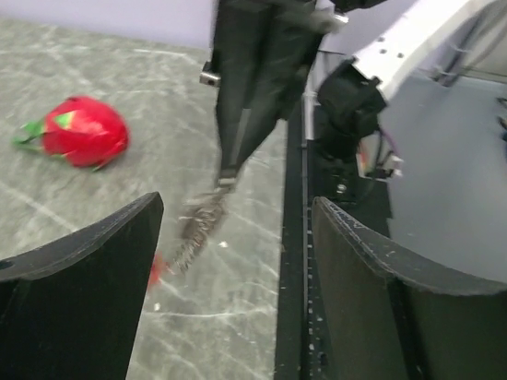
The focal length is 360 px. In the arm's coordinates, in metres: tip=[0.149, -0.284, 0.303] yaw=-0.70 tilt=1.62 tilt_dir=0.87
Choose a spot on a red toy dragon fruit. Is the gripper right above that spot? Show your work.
Red toy dragon fruit: pixel (83, 131)
Going straight down, the gripper lands at: (216, 372)
Offset right in the image ≈ -0.183 m
Offset up in the image ≈ 0.236 m
Image right, in the arm's axes = (cos(yaw), sin(yaw)) = (cos(-0.70), sin(-0.70)) = (0.765, -0.644)
Image up, in the arm's axes = (-sin(yaw), cos(yaw)) = (0.644, 0.765)
Move = offset right · image right + offset up · image up = -0.183 · (0.765, -0.644) + 0.236 · (0.644, 0.765) = (0.012, 0.298) m
Target = tip + move = (0.149, -0.284) + (0.012, 0.298) = (0.161, 0.014) m
Length of the move = √(0.012² + 0.298²) = 0.298 m
Lined up (within 0.02 m)? 0.298 ≥ 0.02, so no
